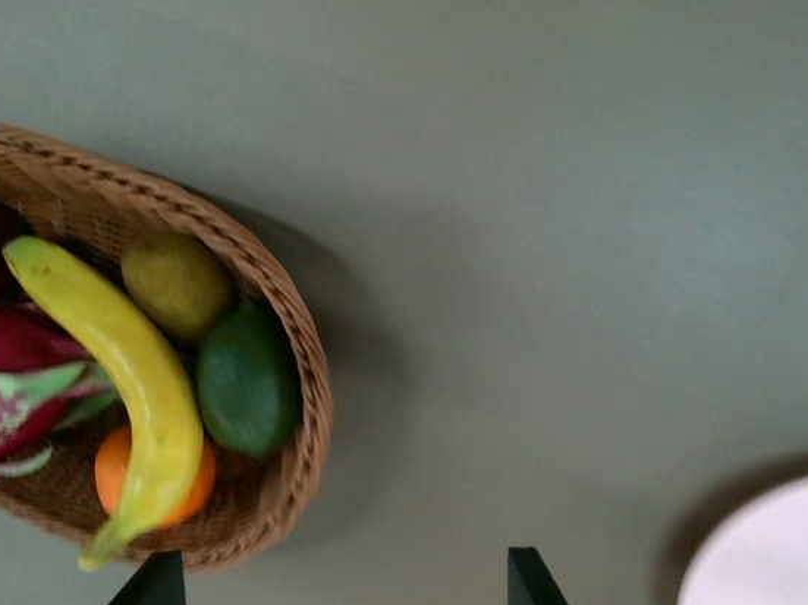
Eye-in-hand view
Question: If a robot asked for the rightmost of the green fruit at column 248, row 372 and the yellow banana at column 84, row 303 picked the green fruit at column 248, row 372, did it make a mistake?
Answer: No

Question: Suppose the camera faces due south. Is the yellow banana at column 84, row 303 on the west or east side of the green fruit at column 248, row 372?
Answer: East

Question: Would shoving the orange fruit at column 110, row 468 rightward bring it closer to the middle of the picture?
Answer: Yes

Question: If an object at the centre and the orange fruit at column 110, row 468 were listed from right to left, would the orange fruit at column 110, row 468 be listed after or before the centre object?
Answer: After

